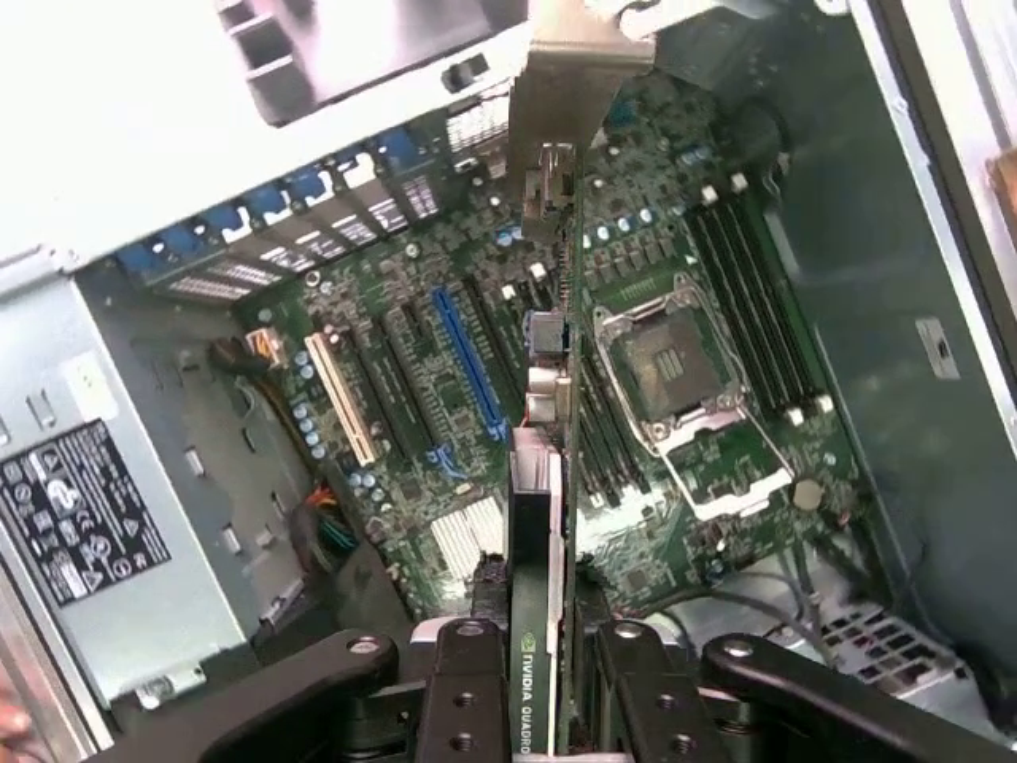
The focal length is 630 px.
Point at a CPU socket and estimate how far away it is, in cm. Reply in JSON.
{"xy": [676, 374], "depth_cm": 39.8}
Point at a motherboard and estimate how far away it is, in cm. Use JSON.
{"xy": [715, 460], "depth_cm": 40.4}
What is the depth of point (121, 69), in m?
0.40
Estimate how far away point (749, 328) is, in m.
0.40
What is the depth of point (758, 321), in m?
0.40
